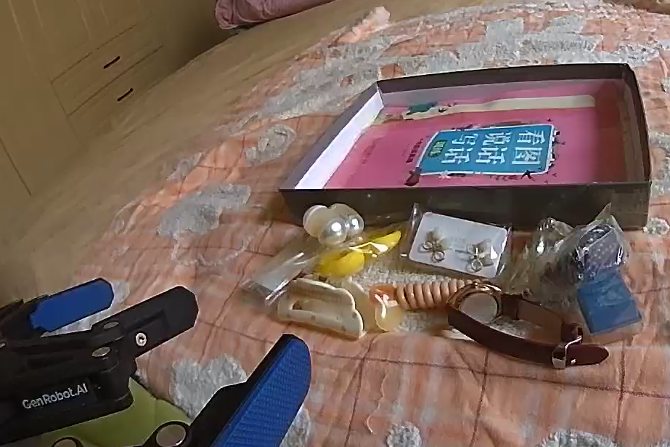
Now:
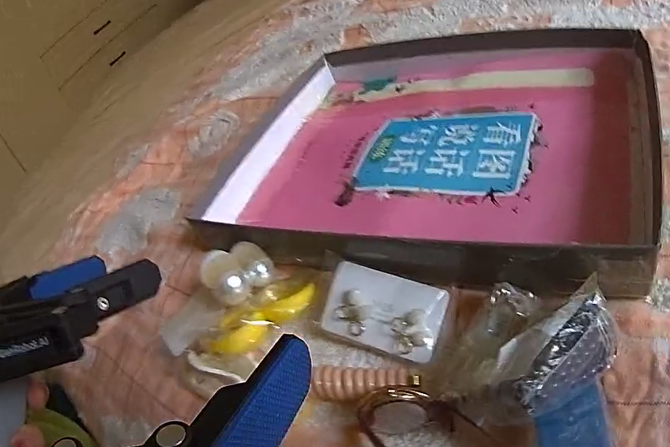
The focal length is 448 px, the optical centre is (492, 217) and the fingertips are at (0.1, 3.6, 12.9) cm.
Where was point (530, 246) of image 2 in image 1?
[562, 186]
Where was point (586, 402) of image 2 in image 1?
[612, 281]
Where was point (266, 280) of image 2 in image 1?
[358, 231]
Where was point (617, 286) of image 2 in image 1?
[624, 216]
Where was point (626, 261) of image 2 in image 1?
[628, 194]
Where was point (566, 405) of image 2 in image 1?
[599, 283]
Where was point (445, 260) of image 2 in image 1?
[500, 209]
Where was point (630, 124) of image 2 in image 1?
[623, 130]
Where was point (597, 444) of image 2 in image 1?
[624, 300]
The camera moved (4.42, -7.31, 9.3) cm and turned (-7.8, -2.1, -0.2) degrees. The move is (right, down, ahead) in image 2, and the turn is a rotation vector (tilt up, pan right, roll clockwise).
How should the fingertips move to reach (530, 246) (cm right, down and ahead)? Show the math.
In image 1: (562, 186)
Lens distortion: small
Without the rotation = (562, 186) rotated by (7.8, 2.1, 0.2) degrees = (581, 124)
Shift in y = 124 - 246 = -122 px
Pixels from centre = 124 - 217 = -93 px
Depth = (focal length · move down - pixels from centre · move ahead) / shift = (448 · (-7.31) - (-93) · 9.3) / (-122) = (-3274.88 - (-864.9)) / (-122) = -2409.98 / (-122) = 19.8 cm
Right of the camera = (x - centre x) · depth / focal length = (530 - 492) · 19.8 / 448 = 1.7 cm
Down from the camera = (y - centre y) · depth / focal length = (246 - 217) · 19.8 / 448 = 1.3 cm
From the fingertips = (right, down, depth) - fingertips = (1.7, 1.3, 19.8) - (0.1, 3.6, 12.9) = (1.6, -2.3, 6.9) cm
Between the fingers? no
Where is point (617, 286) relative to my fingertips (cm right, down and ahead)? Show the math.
In image 1: (624, 216)
Lens distortion: small
Without the rotation = (624, 216) rotated by (7.8, 2.1, 0.2) degrees = (644, 155)
Shift in y = 155 - 286 = -131 px
Pixels from centre = 155 - 217 = -62 px
Depth = (focal length · move down - pixels from centre · move ahead) / shift = (448 · (-7.31) - (-62) · 9.3) / (-131) = (-3274.88 - (-576.6)) / (-131) = -2698.28 / (-131) = 20.6 cm
Right of the camera ≈ 5.9 cm
Down from the camera ≈ 3.2 cm
From the fingertips = (right, down, depth) - fingertips = (5.9, 3.2, 20.6) - (0.1, 3.6, 12.9) = (5.8, -0.4, 7.7) cm
Between the fingers? no
